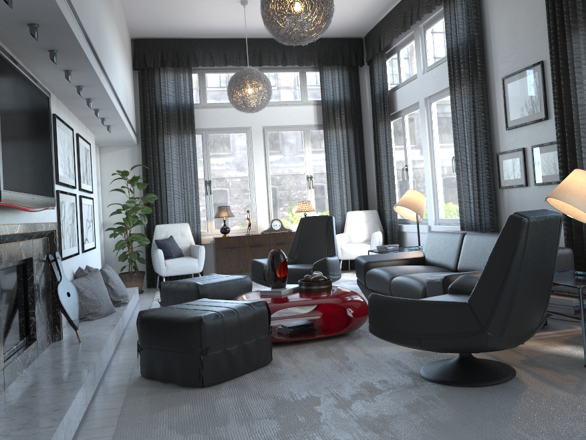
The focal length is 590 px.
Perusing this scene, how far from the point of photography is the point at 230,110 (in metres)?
8.13

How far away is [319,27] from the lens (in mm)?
3868

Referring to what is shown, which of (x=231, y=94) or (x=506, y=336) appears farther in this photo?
(x=231, y=94)

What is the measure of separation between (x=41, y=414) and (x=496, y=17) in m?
4.66

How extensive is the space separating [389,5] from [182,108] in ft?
9.86

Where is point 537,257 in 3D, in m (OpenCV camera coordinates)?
(1.10, 0.17, 2.65)

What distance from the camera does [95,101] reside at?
4830 millimetres

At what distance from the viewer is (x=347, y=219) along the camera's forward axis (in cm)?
822

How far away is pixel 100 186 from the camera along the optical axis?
7.77 m

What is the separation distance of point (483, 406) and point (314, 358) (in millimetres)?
1223

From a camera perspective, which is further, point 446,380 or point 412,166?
point 412,166

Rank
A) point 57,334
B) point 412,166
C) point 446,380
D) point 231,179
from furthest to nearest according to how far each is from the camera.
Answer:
point 231,179 > point 412,166 > point 57,334 > point 446,380

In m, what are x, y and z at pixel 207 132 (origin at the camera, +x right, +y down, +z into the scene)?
(-1.17, -1.20, 8.06)

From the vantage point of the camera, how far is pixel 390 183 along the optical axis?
7.75 meters

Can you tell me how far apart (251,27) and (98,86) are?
12.3 feet

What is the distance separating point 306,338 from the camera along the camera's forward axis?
12.9ft

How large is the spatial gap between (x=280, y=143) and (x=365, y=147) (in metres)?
1.24

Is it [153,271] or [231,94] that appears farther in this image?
[153,271]

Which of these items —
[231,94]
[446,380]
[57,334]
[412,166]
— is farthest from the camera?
[412,166]

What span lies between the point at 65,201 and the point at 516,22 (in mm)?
3948

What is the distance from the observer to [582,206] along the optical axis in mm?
3285

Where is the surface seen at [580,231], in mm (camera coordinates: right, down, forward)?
(2031, 78, 4146)

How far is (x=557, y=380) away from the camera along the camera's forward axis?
282 centimetres
